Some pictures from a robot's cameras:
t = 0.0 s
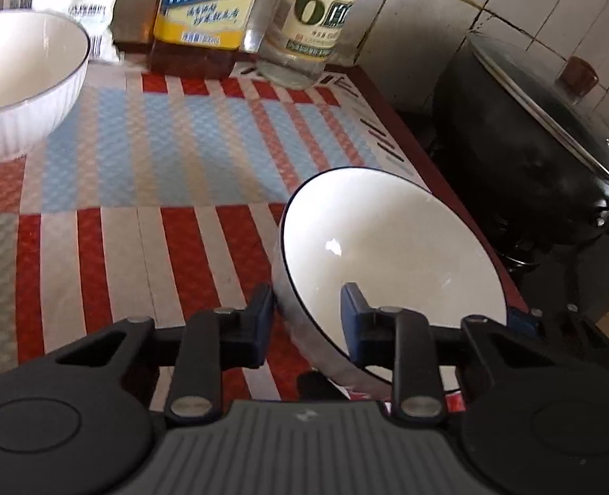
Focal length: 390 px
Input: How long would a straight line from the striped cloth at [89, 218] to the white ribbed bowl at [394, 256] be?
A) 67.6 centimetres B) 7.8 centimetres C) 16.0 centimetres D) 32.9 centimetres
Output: C)
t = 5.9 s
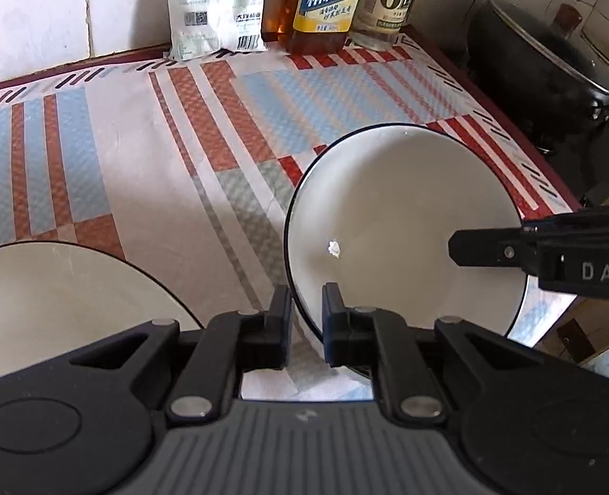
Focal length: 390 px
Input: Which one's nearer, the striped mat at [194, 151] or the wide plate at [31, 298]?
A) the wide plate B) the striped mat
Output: A)
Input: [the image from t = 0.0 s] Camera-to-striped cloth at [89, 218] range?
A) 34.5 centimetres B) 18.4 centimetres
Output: B)
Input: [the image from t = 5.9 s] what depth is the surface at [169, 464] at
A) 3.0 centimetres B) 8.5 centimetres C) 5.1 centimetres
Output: C)
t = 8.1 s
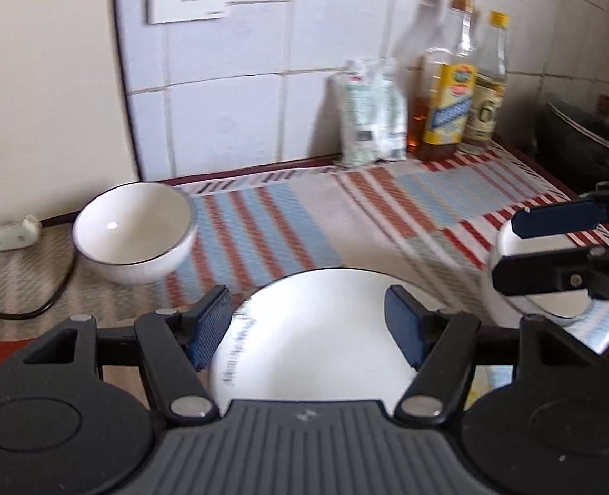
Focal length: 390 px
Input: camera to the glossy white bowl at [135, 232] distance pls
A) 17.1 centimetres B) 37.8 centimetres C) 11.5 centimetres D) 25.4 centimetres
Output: B)
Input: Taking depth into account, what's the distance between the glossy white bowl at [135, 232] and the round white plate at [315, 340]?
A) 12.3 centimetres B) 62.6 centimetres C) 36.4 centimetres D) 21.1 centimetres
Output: D)
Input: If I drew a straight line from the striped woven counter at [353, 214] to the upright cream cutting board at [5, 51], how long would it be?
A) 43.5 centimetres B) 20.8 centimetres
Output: A)
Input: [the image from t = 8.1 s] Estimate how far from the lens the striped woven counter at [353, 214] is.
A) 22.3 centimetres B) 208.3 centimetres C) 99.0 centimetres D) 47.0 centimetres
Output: D)
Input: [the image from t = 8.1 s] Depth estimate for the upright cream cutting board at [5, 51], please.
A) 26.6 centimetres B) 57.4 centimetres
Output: A)
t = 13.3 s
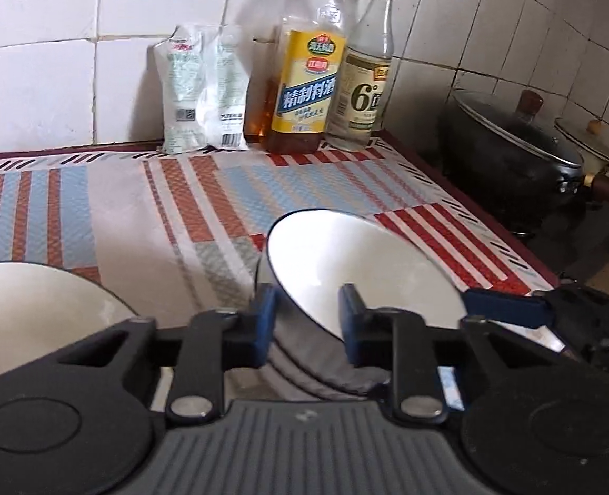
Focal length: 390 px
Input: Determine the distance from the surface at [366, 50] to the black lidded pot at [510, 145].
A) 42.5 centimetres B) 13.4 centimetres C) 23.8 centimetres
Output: C)
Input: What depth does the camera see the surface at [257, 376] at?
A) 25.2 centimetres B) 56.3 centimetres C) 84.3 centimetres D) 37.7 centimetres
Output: A)
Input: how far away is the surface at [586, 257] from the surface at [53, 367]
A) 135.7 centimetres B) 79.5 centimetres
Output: B)
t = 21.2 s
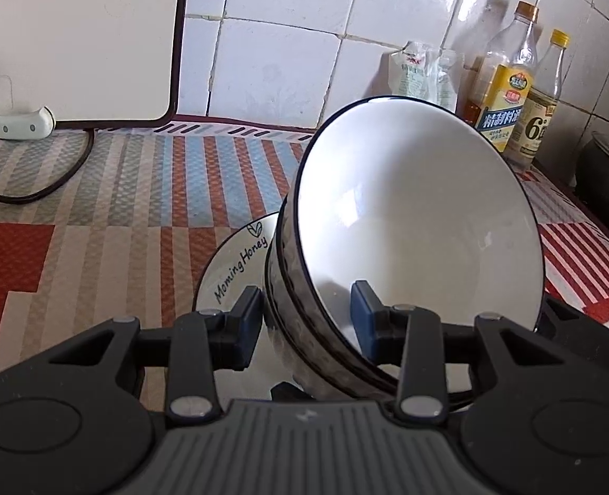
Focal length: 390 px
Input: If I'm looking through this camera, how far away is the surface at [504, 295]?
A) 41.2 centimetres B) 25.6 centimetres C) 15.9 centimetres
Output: C)
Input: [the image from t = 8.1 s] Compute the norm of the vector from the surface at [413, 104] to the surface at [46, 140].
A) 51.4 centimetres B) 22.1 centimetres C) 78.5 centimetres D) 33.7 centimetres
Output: A)
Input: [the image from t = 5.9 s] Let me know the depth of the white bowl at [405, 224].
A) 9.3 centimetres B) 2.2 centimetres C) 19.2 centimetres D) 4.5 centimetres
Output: C)
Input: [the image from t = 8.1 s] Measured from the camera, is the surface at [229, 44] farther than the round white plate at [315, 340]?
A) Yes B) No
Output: A)
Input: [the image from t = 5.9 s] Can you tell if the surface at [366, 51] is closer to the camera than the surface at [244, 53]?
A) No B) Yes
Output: A)
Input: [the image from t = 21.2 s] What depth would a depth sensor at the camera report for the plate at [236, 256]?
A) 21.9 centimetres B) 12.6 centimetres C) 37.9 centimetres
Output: A)
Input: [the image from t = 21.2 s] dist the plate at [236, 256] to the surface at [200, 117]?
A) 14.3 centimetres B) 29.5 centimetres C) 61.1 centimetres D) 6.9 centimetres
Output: B)
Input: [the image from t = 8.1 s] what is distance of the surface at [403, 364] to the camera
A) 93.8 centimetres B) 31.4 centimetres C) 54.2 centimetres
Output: B)
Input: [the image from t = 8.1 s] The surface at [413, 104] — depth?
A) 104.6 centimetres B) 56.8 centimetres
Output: B)
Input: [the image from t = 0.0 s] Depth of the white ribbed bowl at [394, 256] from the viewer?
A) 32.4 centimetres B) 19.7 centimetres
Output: B)
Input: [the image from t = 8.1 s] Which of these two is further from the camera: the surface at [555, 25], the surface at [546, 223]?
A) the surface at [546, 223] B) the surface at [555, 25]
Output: B)
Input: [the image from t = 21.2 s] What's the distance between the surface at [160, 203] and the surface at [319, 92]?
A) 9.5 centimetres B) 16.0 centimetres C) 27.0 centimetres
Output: C)
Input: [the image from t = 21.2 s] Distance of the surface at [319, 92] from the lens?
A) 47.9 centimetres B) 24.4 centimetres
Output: A)
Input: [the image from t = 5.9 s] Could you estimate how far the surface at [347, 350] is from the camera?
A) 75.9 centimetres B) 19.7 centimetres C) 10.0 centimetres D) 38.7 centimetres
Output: C)
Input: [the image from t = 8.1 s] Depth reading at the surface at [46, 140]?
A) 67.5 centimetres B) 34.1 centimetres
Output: B)
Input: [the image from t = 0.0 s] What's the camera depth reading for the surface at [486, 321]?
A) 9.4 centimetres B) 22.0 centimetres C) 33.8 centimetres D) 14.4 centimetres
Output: A)
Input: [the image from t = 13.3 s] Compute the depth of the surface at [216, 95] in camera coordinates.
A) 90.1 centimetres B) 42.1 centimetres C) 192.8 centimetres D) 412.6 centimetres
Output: B)
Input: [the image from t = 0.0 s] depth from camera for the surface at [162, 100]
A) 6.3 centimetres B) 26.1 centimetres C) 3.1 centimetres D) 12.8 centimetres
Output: B)
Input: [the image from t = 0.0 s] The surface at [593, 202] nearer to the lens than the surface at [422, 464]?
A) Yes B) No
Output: B)
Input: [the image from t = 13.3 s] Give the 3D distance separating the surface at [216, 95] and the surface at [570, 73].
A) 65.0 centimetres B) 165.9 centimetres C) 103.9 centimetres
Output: C)
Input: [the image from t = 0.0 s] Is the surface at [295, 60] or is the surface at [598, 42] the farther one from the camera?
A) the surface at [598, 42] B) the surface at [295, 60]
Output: A)
